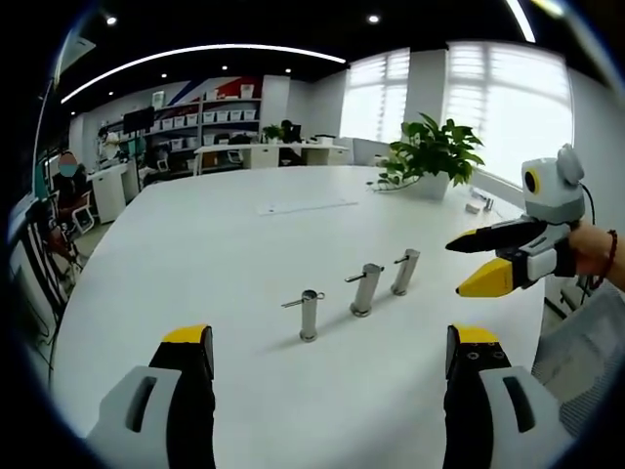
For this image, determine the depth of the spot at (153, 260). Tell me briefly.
The spot at (153, 260) is at a depth of 26.8 cm.
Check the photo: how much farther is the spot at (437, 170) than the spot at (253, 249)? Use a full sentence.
With the spot at (253, 249) set to zero depth, the spot at (437, 170) sits at 35.0 cm.
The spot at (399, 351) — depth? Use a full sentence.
The estimated depth of the spot at (399, 351) from the camera is 18.8 cm.
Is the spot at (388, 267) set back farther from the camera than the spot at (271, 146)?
no
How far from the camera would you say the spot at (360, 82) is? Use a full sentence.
Relative to the camera, the spot at (360, 82) sits at a depth of 335.7 cm.
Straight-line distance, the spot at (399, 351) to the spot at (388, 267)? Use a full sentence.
A straight line from the spot at (399, 351) to the spot at (388, 267) would be 15.9 cm long.
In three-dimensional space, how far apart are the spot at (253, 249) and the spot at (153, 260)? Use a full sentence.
The segment joining the spot at (253, 249) and the spot at (153, 260) has a length of 19.2 cm.
